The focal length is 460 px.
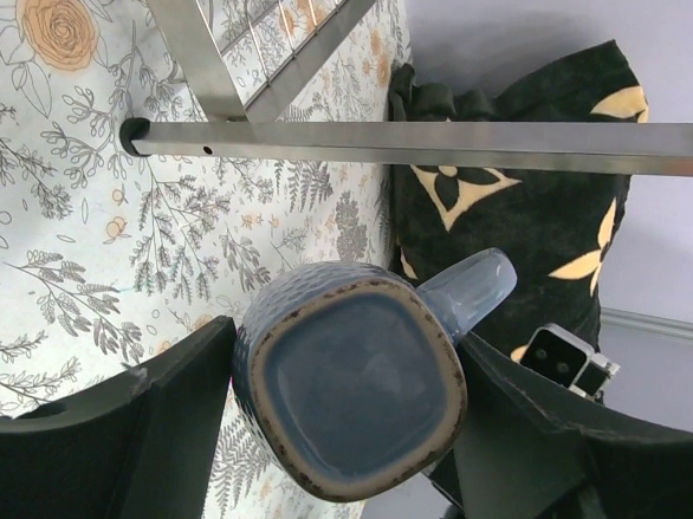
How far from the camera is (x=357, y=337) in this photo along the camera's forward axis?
0.10 meters

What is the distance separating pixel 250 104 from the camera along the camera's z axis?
0.958ft

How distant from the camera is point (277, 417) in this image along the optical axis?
96 mm

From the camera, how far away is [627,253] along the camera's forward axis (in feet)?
2.80

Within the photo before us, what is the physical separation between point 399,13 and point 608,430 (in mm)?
654

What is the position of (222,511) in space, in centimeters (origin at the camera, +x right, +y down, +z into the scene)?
(-11.7, 23.9, 42.6)

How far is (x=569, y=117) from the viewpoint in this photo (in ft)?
1.90

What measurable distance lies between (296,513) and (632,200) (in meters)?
0.71

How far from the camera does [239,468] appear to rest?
1.441 ft

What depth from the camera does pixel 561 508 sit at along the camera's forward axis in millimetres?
61

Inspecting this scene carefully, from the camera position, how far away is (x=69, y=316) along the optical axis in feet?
0.84

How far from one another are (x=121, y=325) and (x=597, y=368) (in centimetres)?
34.4

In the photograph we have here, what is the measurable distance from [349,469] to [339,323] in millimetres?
31

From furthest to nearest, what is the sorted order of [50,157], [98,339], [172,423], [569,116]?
[569,116], [98,339], [50,157], [172,423]

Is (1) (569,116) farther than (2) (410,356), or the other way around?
(1) (569,116)

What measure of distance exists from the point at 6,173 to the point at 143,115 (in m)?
0.09

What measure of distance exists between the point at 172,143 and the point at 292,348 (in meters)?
0.20

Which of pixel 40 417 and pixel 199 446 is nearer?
pixel 40 417

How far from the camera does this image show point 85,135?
249 millimetres

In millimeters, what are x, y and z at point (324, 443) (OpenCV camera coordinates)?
(-5, 40, 97)

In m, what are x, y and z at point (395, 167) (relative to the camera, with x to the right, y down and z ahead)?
(0.068, -0.127, 0.640)

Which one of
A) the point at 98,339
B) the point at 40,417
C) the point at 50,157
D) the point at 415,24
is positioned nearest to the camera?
the point at 40,417

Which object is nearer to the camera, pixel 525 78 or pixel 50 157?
pixel 50 157
